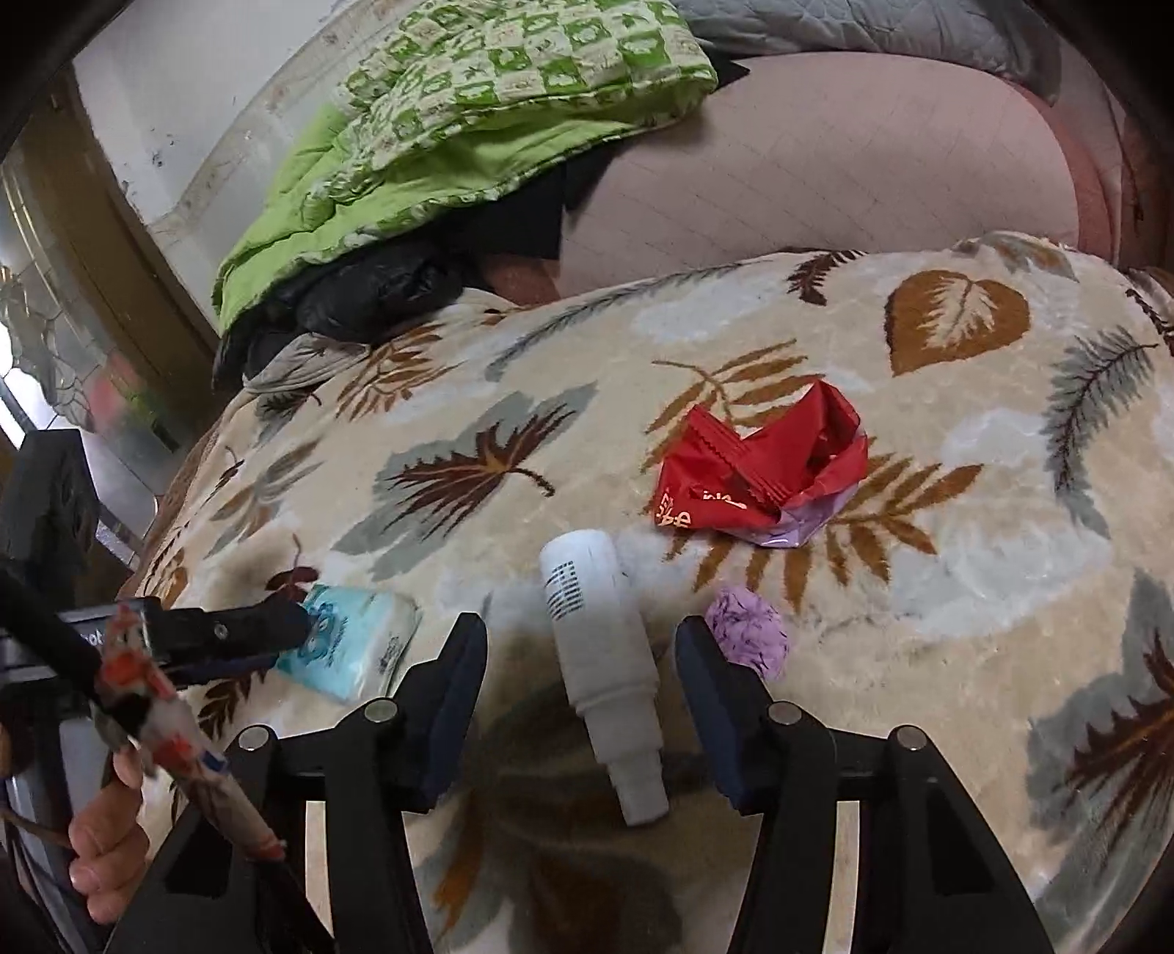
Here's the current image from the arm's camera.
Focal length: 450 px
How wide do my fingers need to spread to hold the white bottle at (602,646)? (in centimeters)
2.8 cm
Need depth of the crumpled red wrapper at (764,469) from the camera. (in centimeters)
14.7 cm
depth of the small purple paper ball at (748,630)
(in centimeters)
12.2 cm
